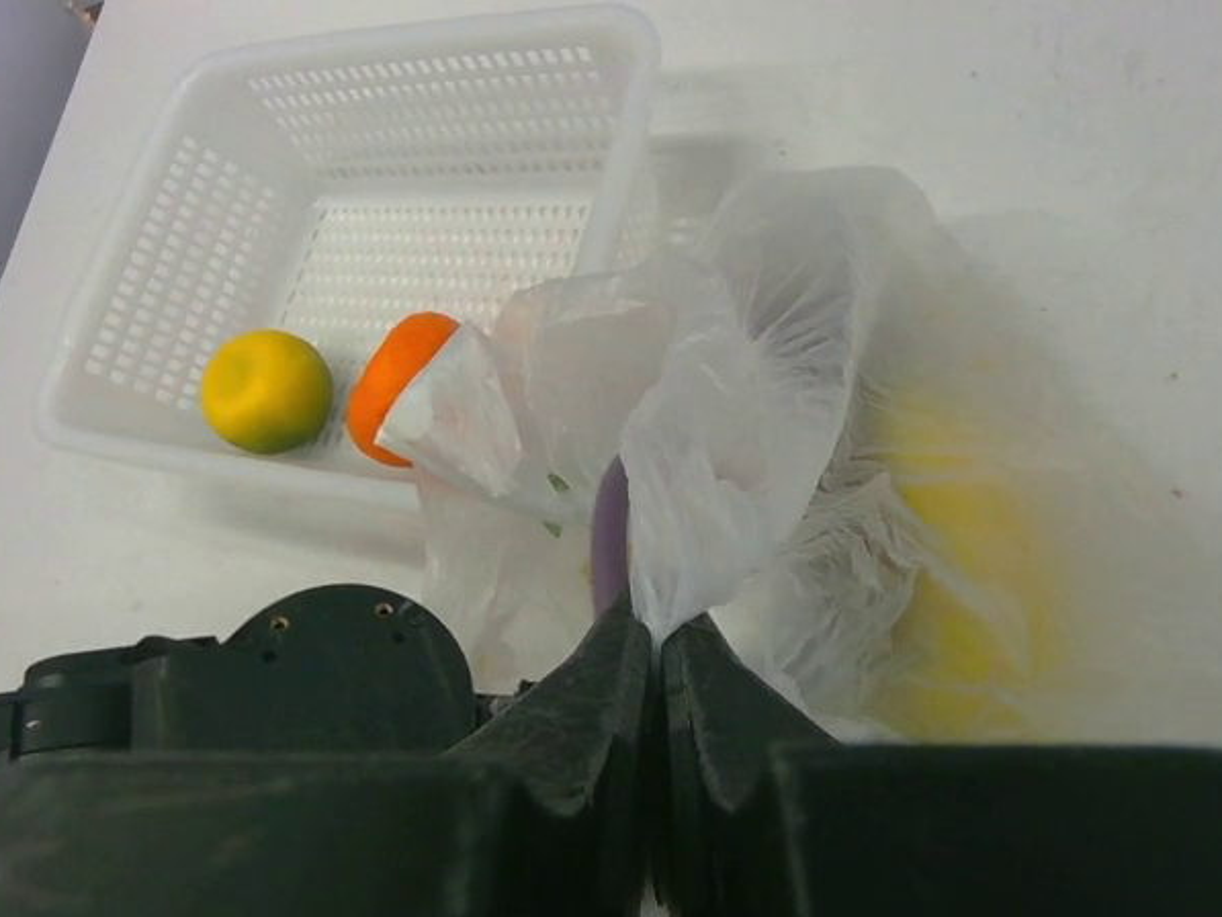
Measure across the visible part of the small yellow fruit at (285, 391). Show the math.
Real span ≈ 7.3 cm
Endpoints: (201, 391), (332, 391)
Span in the image = 332 − 201 = 131 px
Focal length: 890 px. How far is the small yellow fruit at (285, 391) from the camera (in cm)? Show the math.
Distance from the camera = focal length × real span ÷ span in the image = 890 × 7.3 ÷ 131 = 49.6 cm
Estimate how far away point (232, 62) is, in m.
0.547
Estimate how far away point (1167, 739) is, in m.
0.342
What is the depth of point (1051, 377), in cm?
40.3
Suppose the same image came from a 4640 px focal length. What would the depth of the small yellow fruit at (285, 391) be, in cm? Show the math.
Distance from the camera = focal length × real span ÷ span in the image = 4640 × 7.3 ÷ 131 = 258.6 cm
